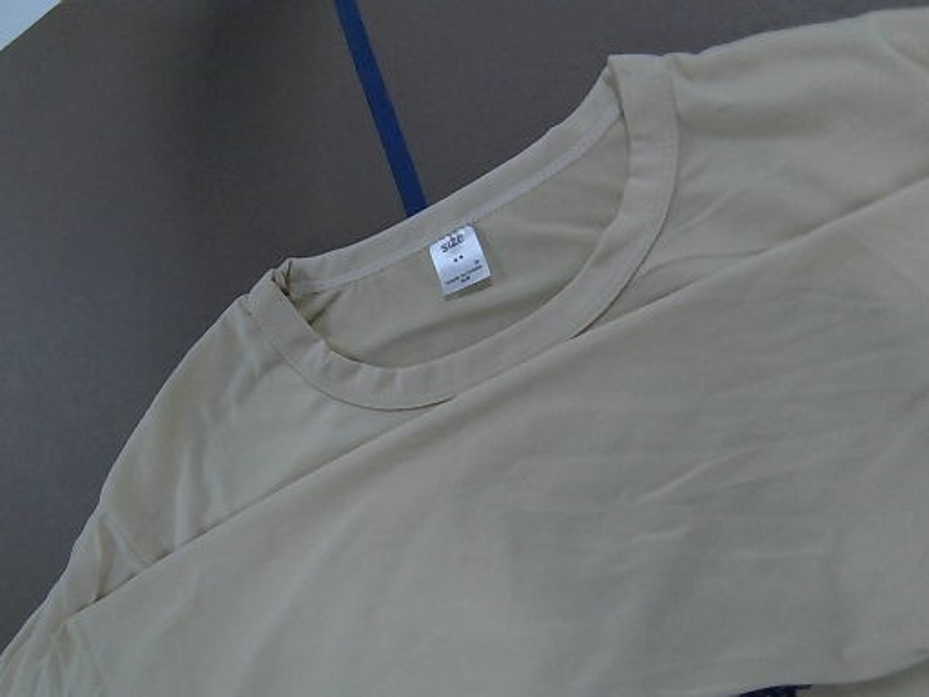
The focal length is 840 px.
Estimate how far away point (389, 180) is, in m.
0.362
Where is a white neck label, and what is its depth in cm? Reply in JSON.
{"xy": [463, 260], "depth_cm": 34.2}
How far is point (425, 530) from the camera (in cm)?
33.7
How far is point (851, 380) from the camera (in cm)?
27.5
